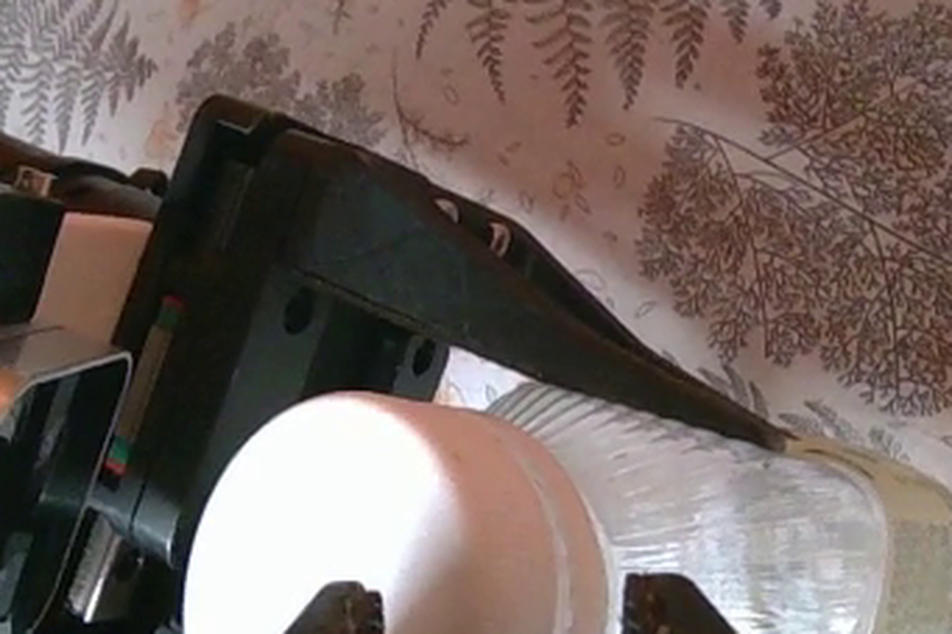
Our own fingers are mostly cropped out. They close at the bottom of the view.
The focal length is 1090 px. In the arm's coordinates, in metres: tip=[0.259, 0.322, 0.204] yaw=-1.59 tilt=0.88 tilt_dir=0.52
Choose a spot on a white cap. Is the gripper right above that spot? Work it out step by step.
White cap: at (400, 579)
Where the gripper would land: (540, 627)
Gap right in the image ≈ -0.010 m
Gap up in the image ≈ 0.005 m
Image right, in the arm's axes = (cos(yaw), sin(yaw)) = (cos(-1.59), sin(-1.59)) = (-0.019, -1.000)
Image up, in the arm's axes = (-sin(yaw), cos(yaw)) = (1.000, -0.019)
Move = gap right × image right + gap up × image up = -0.010 × (-0.019, -1.000) + 0.005 × (1.000, -0.019) = (0.005, 0.010) m
Goal = tip + move = (0.259, 0.322) + (0.005, 0.010) = (0.264, 0.332) m
Length of the move = √(0.005² + 0.010²) = 0.011 m
Lined up (within 0.02 m)? 0.011 < 0.02, so yes
